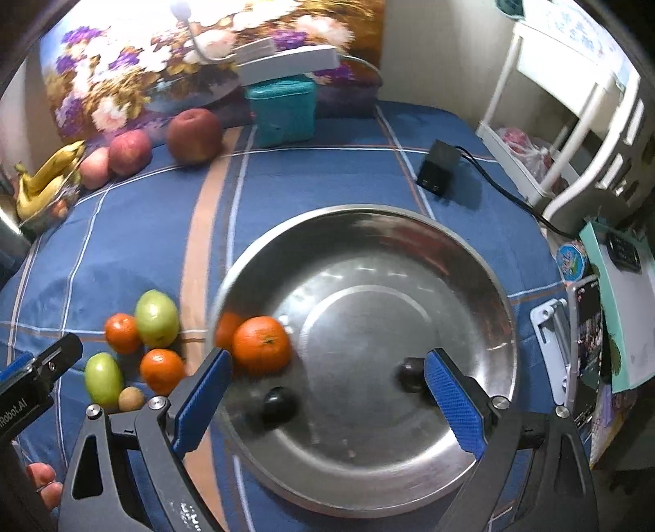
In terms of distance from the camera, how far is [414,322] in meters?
0.193

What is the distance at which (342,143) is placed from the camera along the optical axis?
0.291 m

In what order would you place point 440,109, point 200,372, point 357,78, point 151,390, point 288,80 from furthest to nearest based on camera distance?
point 440,109 > point 357,78 > point 288,80 > point 151,390 > point 200,372

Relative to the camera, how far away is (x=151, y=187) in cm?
25.3

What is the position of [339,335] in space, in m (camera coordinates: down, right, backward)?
(0.041, 0.010, -0.188)

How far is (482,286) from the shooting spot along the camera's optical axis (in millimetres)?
183

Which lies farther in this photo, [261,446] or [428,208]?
[428,208]

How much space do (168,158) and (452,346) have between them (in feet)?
1.372

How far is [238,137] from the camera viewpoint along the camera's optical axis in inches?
11.80

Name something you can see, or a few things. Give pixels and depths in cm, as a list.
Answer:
- metal bowl (368,334): 18.9 cm

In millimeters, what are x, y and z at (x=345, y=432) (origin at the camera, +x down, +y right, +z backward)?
(107, 14, -156)

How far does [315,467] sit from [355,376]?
0.075 m

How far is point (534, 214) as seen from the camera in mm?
253

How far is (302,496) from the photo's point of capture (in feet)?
0.357

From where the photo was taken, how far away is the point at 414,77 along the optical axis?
1.071 ft

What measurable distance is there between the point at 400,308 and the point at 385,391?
68 mm

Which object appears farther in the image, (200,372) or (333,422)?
(333,422)

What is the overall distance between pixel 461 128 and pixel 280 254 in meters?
0.412
